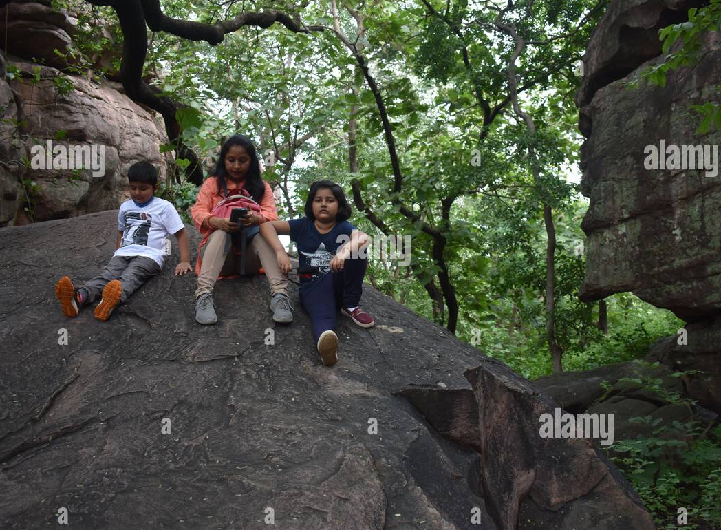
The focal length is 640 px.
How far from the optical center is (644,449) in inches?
249

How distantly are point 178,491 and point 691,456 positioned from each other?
5432mm

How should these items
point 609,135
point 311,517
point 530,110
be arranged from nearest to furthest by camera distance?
1. point 311,517
2. point 609,135
3. point 530,110

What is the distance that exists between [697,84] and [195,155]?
787 centimetres

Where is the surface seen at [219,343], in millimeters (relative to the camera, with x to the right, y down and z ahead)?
(-1020, 567, 4670)

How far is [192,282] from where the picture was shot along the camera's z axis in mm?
5497

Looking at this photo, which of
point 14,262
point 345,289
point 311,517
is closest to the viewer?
point 311,517

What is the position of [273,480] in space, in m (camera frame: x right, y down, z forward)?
(-0.45, 1.12, 3.32)

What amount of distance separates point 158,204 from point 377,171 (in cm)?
673

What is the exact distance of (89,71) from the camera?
33.4ft

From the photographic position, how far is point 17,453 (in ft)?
12.0

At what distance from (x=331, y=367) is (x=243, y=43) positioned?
8.06 metres

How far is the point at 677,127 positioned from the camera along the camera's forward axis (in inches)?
315

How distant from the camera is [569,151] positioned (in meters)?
12.4

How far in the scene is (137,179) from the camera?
570cm

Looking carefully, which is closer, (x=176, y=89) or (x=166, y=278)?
(x=166, y=278)

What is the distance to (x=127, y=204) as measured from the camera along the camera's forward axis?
5844 millimetres

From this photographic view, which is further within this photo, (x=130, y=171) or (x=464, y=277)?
(x=464, y=277)

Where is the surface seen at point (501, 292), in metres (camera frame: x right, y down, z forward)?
(2.74, 0.53, 12.39)

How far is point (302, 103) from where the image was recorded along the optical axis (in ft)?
39.1

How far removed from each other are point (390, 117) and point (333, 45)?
2.41 meters

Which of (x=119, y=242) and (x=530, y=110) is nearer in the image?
(x=119, y=242)

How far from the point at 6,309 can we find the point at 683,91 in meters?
7.81
